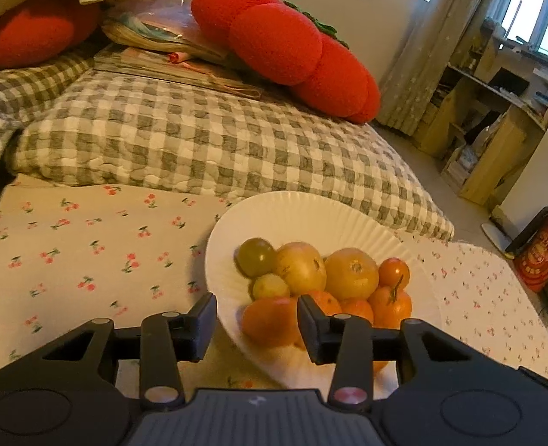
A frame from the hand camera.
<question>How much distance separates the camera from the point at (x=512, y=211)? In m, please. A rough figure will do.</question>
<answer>1.61</answer>
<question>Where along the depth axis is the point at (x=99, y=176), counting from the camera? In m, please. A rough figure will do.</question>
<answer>0.28</answer>
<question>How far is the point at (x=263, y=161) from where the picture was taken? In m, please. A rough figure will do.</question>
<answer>0.34</answer>
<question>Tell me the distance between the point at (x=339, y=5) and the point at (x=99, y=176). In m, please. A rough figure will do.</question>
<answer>2.20</answer>
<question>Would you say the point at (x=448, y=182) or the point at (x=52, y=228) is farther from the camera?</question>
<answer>point at (x=448, y=182)</answer>
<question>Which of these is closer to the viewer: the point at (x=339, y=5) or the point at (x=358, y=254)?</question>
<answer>point at (x=358, y=254)</answer>
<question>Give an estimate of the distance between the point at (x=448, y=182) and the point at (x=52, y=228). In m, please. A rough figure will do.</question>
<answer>2.10</answer>
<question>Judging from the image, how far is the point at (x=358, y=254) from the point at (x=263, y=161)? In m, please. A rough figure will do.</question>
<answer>0.14</answer>
